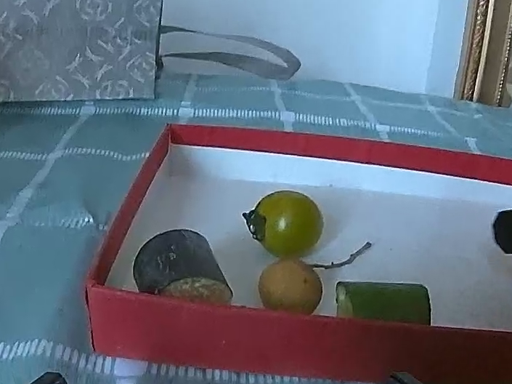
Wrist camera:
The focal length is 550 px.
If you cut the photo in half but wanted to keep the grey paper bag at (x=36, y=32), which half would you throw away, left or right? right
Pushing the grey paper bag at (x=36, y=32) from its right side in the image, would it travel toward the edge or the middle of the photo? the edge
